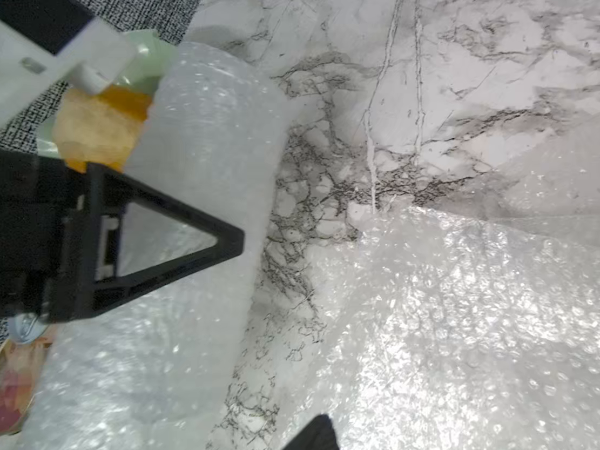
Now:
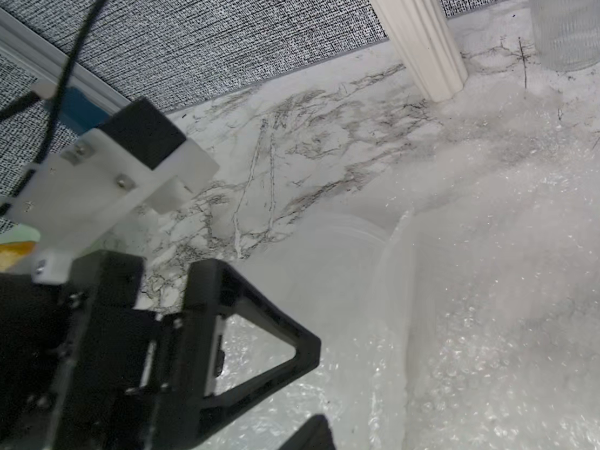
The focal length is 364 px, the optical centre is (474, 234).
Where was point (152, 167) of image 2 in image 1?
moved
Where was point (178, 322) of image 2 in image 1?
moved
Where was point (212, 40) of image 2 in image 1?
out of view
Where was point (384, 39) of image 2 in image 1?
out of view
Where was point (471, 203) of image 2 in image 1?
out of view
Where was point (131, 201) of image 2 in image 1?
moved
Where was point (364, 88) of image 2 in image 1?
out of view
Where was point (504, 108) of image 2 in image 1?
out of view
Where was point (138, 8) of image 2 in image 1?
out of view
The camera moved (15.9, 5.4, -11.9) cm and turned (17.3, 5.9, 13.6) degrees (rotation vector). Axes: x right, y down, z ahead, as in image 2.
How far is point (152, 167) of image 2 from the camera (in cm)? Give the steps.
Match in image 1: it moved, so can't triangulate
Estimated depth ≈ 17.4 cm
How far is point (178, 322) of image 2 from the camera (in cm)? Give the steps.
Match in image 1: it moved, so can't triangulate
Estimated depth ≈ 14.1 cm
